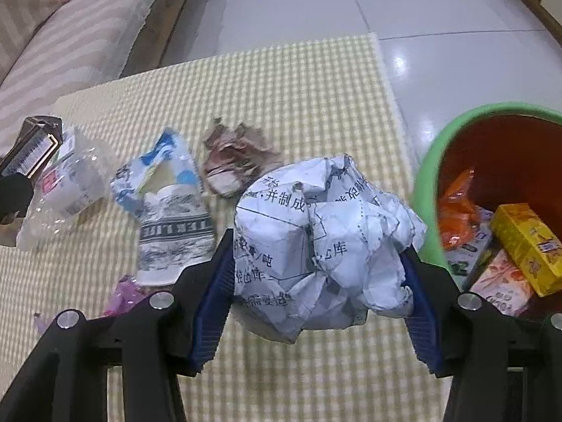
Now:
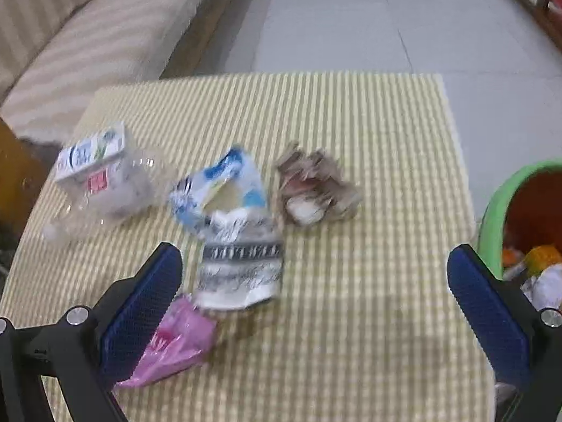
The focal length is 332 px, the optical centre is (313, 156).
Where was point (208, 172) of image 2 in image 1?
[144, 158]
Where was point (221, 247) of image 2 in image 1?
[150, 226]
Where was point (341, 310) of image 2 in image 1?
hidden
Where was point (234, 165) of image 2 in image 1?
[166, 148]
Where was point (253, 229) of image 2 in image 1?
[179, 205]
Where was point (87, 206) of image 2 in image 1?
[44, 207]
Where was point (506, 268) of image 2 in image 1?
[470, 225]
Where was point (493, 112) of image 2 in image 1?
[460, 71]
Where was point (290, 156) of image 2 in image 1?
[213, 131]
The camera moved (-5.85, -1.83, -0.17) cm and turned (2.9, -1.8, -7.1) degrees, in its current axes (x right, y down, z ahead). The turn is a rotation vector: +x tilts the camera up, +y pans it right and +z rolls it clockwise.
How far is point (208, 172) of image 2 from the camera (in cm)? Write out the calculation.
Match in image 1: (144, 158)
Lens distortion: too large to triangulate
Depth by eye: about 31.4 cm
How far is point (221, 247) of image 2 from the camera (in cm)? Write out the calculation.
Match in image 1: (150, 226)
Lens distortion: too large to triangulate
Depth by eye: about 24.5 cm
